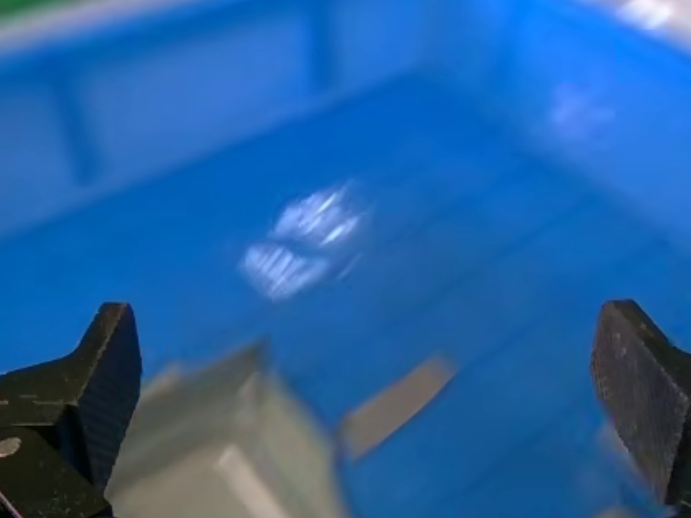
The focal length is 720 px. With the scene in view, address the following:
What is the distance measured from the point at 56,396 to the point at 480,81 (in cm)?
27.5

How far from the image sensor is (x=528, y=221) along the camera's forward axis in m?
0.31

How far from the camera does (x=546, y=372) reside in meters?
0.26

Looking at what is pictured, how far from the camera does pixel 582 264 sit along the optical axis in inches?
11.48

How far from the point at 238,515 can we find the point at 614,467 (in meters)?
0.12

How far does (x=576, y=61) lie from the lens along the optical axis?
0.991 feet

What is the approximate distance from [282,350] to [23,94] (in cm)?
13.7

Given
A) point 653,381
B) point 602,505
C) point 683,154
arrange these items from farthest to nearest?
point 683,154, point 602,505, point 653,381

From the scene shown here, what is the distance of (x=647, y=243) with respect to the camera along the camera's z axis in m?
0.30

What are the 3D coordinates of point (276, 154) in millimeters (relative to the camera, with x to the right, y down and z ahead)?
(-32, -48, 329)

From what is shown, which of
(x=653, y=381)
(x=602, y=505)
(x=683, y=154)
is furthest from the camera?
(x=683, y=154)

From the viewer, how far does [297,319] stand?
0.886 feet

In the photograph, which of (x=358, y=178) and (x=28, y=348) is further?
(x=358, y=178)

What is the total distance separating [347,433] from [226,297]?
0.241ft

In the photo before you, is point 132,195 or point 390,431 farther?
point 132,195

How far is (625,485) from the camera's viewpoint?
0.23 meters

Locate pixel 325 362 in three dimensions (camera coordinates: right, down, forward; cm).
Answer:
(-0.7, 3.7, 25.8)

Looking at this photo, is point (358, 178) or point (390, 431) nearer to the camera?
point (390, 431)

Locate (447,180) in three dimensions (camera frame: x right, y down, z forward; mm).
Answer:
(45, -35, 321)

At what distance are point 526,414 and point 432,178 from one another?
0.392 feet

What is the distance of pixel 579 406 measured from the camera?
9.79 inches

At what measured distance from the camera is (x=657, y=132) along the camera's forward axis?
0.946 feet

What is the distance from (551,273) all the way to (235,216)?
132 mm
